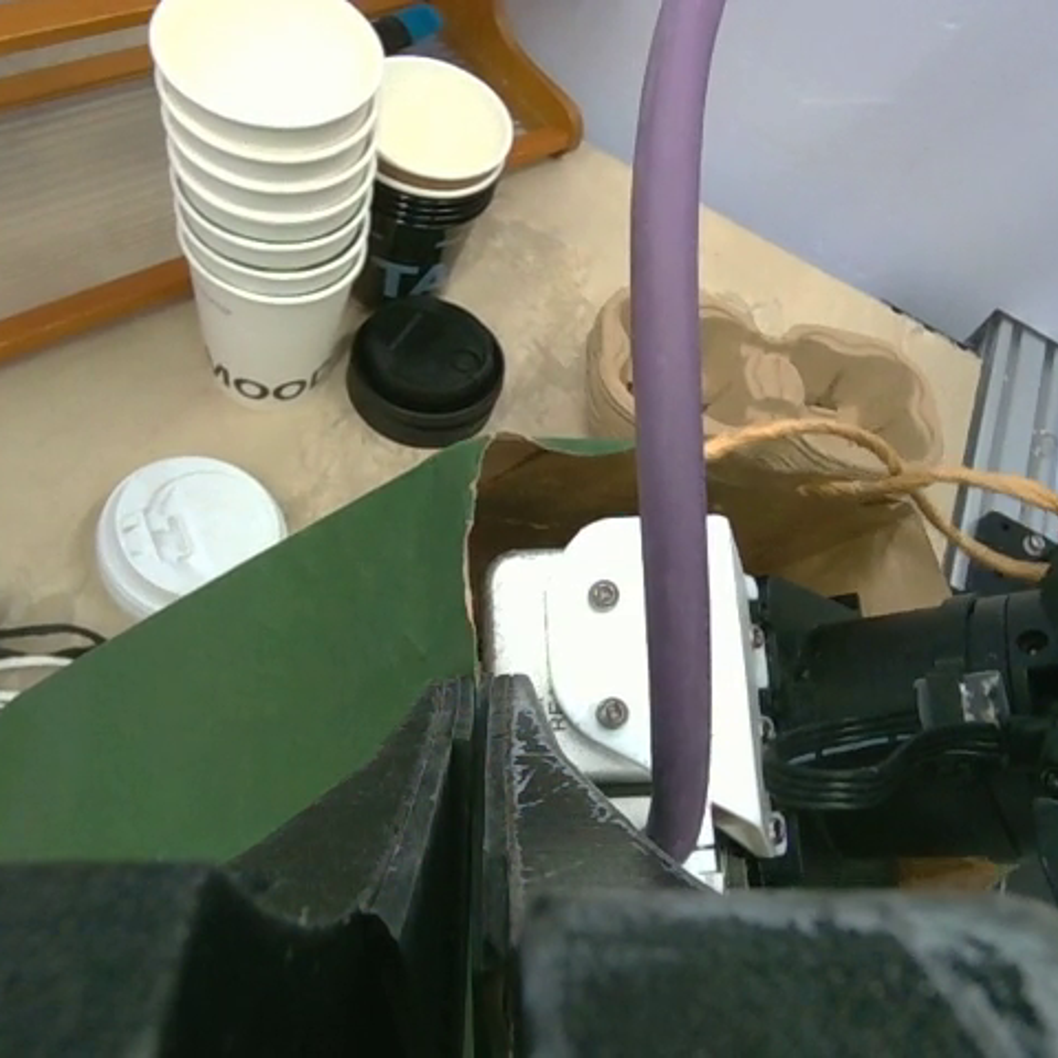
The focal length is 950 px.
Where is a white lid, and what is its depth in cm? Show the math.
Location: (190, 512)
Edges: (100, 565), (255, 481)
Span in the image = sqrt((255 - 100)^2 + (565 - 481)^2) = 176 px
True span: about 8.3 cm
Depth = focal length * true span / span in the image = 950 * 8.3 / 176 = 44.8 cm
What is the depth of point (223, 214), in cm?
39.5
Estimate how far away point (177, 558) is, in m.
0.445
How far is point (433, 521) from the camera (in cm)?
16.2
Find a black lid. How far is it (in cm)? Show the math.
Location: (424, 351)
Edges: (349, 372), (503, 372)
Span in the image = 503 - 349 = 154 px
True span: about 8.6 cm
Depth = focal length * true span / span in the image = 950 * 8.6 / 154 = 53.1 cm
